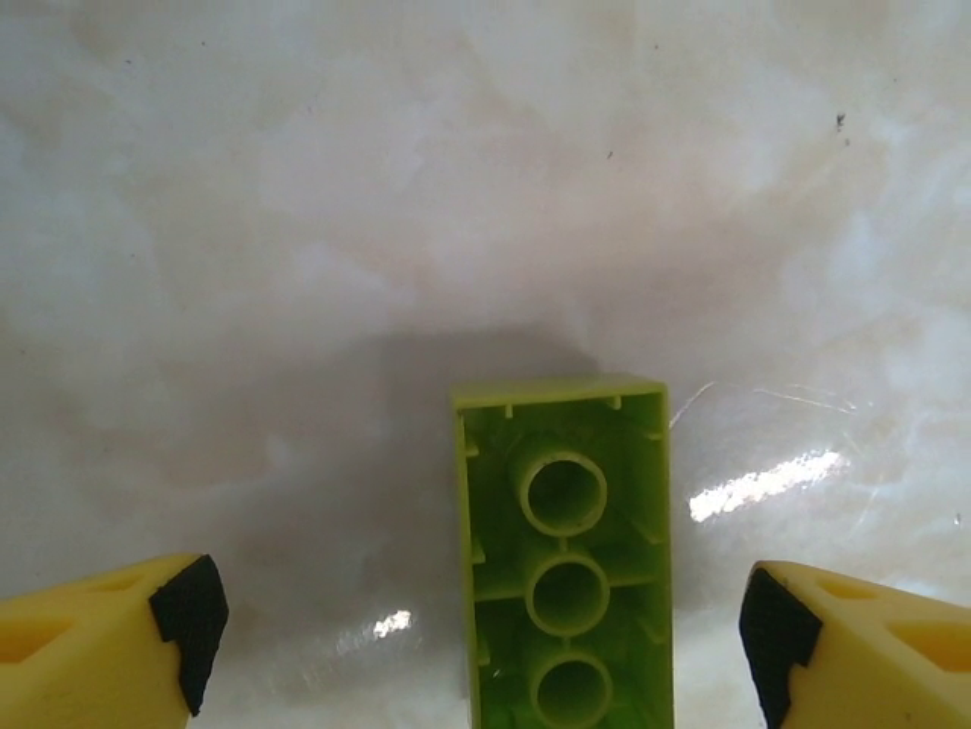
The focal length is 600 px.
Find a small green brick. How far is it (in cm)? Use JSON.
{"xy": [562, 459], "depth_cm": 8.9}
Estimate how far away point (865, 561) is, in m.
0.12
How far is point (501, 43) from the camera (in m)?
0.10
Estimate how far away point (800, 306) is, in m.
0.11
